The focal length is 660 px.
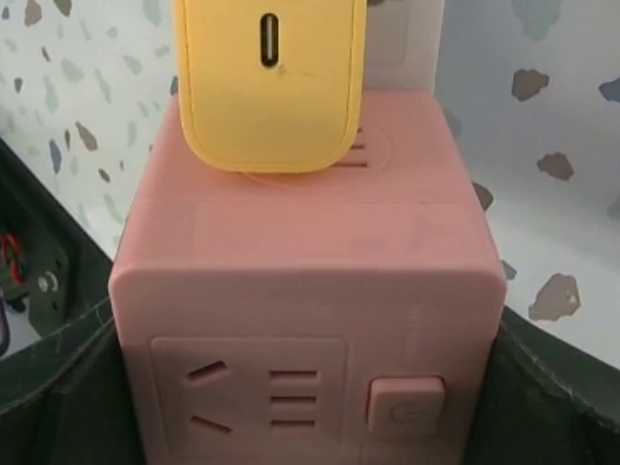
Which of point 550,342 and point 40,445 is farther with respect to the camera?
point 550,342

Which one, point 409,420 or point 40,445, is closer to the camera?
point 40,445

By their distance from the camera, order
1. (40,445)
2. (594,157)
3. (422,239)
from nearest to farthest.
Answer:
(40,445) < (422,239) < (594,157)

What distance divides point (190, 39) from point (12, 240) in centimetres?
37.9

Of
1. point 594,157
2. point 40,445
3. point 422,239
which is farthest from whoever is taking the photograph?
point 594,157

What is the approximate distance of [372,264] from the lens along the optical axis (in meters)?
0.094

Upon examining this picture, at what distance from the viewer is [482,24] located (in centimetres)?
18.3

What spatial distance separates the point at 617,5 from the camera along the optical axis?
15.8 cm

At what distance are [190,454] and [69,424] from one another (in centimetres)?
3.4

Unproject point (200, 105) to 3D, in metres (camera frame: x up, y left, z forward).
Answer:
(0.020, 0.017, 0.104)

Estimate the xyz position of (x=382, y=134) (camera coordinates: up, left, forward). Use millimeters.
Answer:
(19, -14, 126)

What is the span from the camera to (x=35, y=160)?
0.403 metres

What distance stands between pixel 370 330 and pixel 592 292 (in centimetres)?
11.6

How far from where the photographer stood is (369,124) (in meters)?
0.129

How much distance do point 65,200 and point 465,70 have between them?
28.1 cm

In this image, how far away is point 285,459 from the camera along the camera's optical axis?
11.5cm

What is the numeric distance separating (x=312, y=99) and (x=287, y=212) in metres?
0.018

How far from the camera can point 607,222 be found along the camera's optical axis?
0.588ft

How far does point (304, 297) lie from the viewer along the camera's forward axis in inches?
3.78

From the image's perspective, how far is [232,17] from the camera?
9.8 centimetres

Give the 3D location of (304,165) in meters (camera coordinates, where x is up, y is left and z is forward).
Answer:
(0.011, 0.001, 0.109)

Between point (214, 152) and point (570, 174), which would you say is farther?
point (570, 174)

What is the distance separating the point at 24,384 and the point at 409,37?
3.92 inches
